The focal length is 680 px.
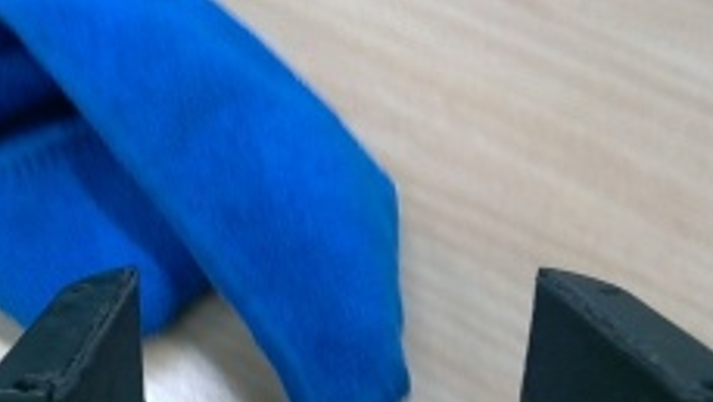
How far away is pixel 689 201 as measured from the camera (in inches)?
7.79

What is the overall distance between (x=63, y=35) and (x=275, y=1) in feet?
0.35

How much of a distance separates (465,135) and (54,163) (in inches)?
4.58

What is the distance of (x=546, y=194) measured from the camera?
195 mm

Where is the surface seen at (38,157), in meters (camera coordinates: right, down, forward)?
(-0.078, -0.011, 0.160)

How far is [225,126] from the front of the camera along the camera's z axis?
0.15 m

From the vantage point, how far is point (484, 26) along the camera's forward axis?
247 mm

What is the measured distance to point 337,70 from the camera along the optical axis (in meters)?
0.23

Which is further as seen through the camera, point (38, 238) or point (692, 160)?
point (692, 160)

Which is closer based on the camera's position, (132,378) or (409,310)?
(132,378)

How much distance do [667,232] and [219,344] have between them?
4.79 inches

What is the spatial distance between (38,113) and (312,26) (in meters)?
0.10

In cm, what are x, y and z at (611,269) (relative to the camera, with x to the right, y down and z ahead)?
(6.4, 1.8, 17.9)

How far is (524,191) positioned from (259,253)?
8.8cm

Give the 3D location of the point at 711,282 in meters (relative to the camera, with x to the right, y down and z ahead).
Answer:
(0.088, 0.021, 0.179)

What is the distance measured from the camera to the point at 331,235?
0.465 feet

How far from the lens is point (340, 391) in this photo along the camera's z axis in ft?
0.43

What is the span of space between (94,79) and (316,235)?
0.202 ft

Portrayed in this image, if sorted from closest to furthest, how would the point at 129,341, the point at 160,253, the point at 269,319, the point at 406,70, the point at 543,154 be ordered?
1. the point at 129,341
2. the point at 269,319
3. the point at 160,253
4. the point at 543,154
5. the point at 406,70

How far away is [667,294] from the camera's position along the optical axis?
0.576 ft

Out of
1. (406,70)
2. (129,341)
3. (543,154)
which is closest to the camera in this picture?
(129,341)

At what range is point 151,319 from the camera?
5.91 inches

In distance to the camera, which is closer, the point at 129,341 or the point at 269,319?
the point at 129,341
